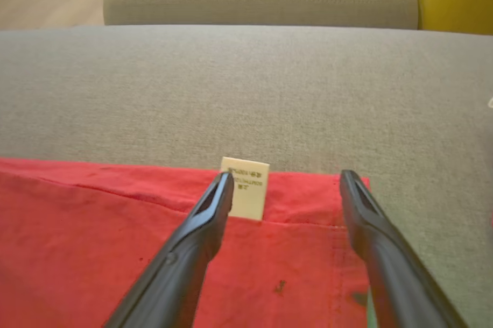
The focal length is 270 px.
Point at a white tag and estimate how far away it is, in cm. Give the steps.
Pixel: (246, 185)
Opposite edges: (237, 216), (246, 160)
Span in pixels = sqrt((246 - 237)^2 + (216 - 160)^2) = 57 px
Actual span: about 3.3 cm
Depth = focal length * actual span / span in pixels = 270 * 3.3 / 57 = 15.6 cm
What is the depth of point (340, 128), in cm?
20.5
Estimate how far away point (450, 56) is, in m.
0.27
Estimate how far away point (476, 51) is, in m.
0.27
